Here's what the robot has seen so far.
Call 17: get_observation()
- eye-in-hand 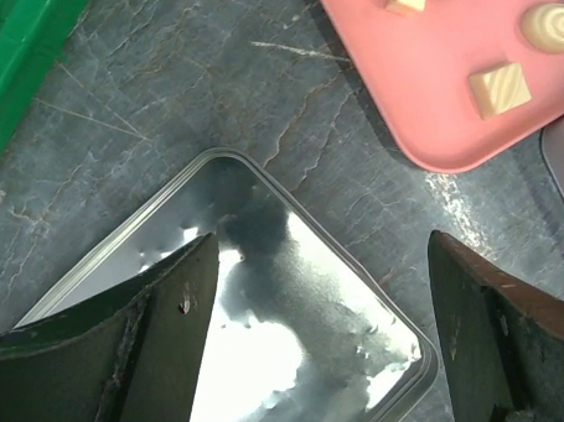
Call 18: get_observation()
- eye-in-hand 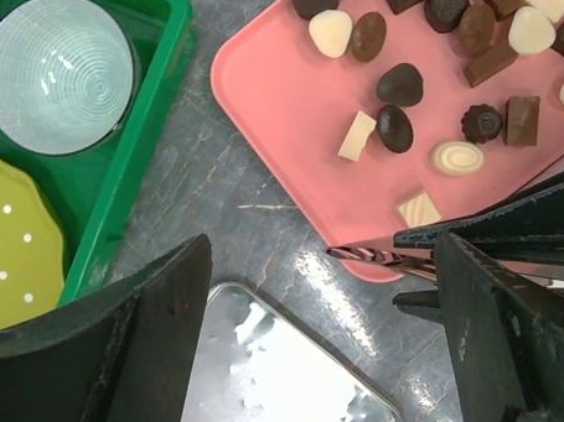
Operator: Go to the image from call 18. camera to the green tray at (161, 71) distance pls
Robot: 32.5 cm.
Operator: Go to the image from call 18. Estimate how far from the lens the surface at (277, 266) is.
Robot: 38.3 cm.
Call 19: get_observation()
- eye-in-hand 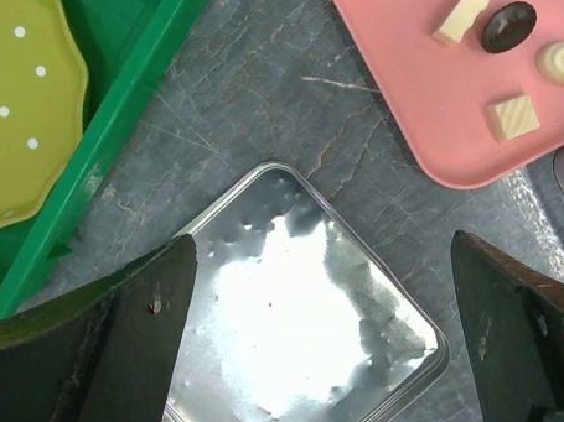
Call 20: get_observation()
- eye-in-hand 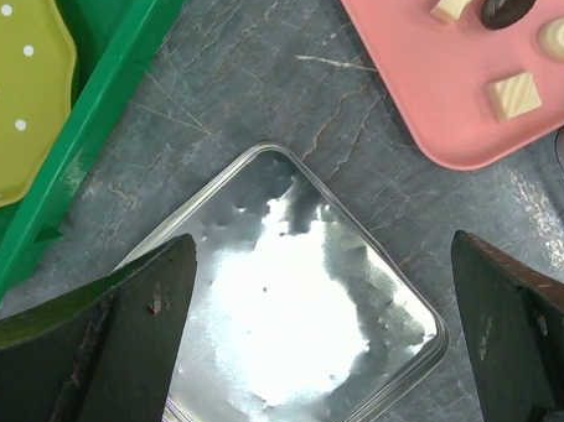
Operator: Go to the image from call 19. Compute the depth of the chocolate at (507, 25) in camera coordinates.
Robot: 27.5 cm.
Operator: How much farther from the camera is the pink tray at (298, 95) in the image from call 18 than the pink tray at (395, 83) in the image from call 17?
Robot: 11.1 cm.
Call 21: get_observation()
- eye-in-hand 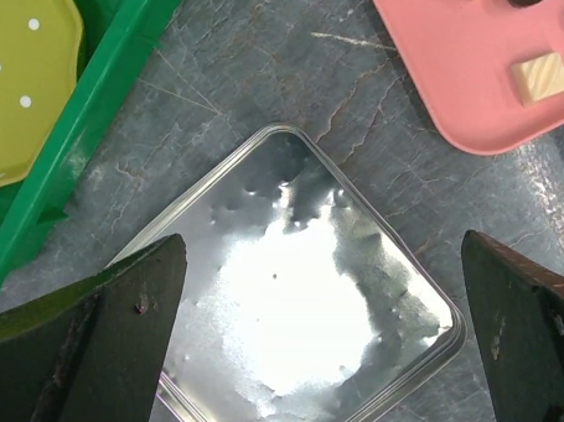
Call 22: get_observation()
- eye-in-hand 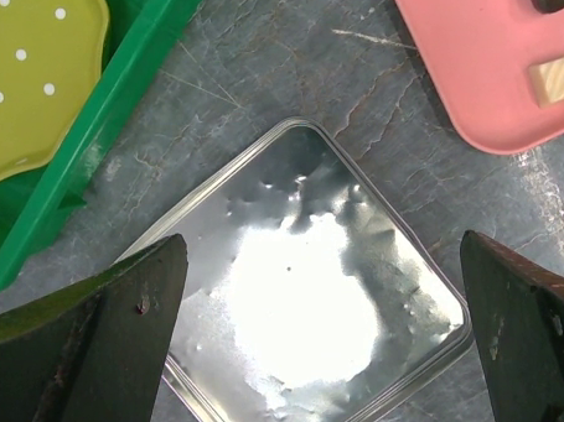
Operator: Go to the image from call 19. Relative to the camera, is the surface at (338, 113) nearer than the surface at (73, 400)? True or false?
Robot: False.
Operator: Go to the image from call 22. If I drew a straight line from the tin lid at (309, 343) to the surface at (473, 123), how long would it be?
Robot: 17.5 cm.
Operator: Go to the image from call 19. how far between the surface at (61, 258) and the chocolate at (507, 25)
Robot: 33.2 cm.
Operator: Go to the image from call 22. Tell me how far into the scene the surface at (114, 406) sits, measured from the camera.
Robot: 10.5 cm.
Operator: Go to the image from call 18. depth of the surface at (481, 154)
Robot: 33.7 cm.
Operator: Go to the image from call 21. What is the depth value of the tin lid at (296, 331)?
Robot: 32.0 cm.
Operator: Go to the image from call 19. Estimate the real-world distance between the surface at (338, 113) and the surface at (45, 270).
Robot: 21.5 cm.
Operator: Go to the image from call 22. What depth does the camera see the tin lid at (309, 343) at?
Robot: 32.4 cm.
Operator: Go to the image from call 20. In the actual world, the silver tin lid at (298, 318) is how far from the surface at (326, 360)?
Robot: 3.5 cm.
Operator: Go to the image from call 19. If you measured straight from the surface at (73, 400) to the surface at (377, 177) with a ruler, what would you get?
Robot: 26.0 cm.
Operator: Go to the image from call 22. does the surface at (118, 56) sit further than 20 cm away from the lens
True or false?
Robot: True.
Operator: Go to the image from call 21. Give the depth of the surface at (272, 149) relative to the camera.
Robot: 30.5 cm.
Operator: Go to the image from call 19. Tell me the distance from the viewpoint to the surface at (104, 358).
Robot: 9.4 cm.
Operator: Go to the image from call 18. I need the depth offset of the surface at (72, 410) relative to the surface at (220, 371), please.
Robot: -31.9 cm.
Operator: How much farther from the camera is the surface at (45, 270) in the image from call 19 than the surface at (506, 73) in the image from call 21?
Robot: 5.5 cm.
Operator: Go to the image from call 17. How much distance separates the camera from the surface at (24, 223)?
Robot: 26.3 cm.
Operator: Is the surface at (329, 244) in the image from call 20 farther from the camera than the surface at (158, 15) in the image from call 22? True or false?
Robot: True.
